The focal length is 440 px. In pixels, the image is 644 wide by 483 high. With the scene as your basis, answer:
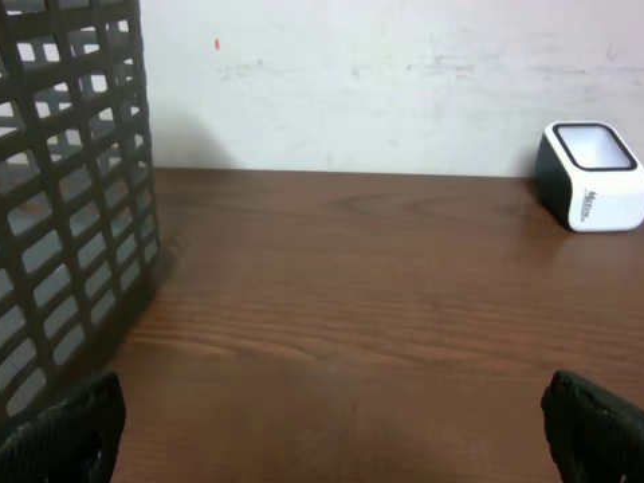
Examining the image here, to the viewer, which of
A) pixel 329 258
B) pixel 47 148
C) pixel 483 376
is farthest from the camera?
pixel 329 258

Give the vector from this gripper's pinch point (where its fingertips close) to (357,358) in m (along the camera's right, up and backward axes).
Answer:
(0.026, -0.054, -0.231)

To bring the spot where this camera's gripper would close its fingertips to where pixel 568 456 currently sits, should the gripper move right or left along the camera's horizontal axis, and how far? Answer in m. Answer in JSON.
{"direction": "right", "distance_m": 0.047}

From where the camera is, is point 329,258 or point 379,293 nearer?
point 379,293

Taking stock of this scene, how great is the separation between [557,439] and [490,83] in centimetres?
54.1

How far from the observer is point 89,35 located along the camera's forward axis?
9.99 inches

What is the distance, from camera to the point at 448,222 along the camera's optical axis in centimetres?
50.1

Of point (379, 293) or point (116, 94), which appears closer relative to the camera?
point (116, 94)

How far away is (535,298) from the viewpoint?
37.9 centimetres

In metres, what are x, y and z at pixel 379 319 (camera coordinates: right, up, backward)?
(0.047, -0.065, -0.362)

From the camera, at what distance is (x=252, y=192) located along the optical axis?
58.1cm

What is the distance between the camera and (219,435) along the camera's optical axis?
274mm

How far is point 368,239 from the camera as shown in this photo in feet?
1.55

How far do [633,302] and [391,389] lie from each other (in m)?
0.24

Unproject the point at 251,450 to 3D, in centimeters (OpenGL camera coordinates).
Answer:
(-4.3, -12.7, -26.5)

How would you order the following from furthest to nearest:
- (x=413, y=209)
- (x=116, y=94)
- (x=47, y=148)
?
(x=413, y=209), (x=116, y=94), (x=47, y=148)

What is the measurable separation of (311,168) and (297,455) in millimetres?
441

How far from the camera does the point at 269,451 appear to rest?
264 millimetres

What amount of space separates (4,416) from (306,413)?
167mm

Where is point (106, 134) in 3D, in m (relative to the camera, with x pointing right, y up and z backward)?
(-0.137, 0.068, -0.278)

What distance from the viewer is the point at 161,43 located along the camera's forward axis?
1.862 feet

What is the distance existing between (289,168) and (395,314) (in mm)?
338

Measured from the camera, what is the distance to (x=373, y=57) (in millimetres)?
544

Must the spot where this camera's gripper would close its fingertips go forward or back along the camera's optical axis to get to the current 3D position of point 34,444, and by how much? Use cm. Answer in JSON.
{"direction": "back", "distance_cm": 2.2}

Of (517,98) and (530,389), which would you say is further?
(517,98)

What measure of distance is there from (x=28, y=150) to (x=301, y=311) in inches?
8.83

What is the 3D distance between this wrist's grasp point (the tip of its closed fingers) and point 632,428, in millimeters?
56
